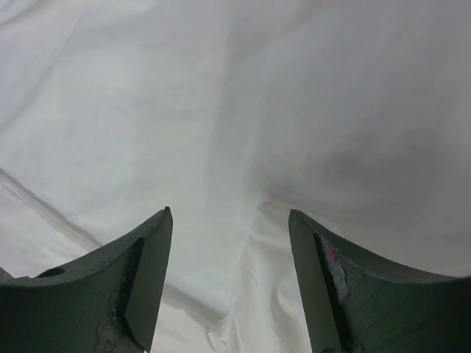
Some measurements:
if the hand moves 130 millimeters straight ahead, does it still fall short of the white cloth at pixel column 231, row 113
no
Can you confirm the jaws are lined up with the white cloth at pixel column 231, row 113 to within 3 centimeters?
yes
